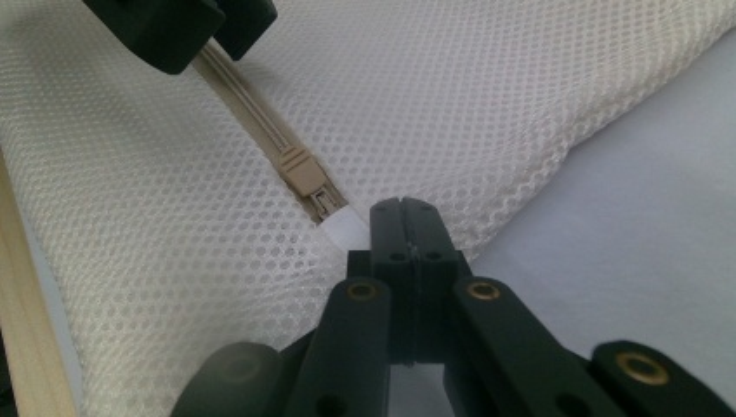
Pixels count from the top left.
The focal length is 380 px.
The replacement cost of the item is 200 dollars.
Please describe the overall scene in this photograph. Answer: A dark gripper in the foreground points towards a beige zipper set in white mesh fabric, while another dark mechanical part appears at the upper left. The fabric rests on a pale, smooth surface, and a strip of light wood is visible along the left edge.
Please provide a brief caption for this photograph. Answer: Robotic grippers at a zipper
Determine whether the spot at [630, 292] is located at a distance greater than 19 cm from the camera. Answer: no
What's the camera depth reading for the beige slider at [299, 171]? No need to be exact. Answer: roughly 11 cm
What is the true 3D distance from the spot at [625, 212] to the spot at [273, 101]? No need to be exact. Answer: roughly 13 cm
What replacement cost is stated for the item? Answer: The stated replacement cost is 200 dollars.
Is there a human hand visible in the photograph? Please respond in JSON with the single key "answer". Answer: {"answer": "no"}
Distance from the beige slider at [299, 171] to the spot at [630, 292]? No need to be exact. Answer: roughly 10 cm
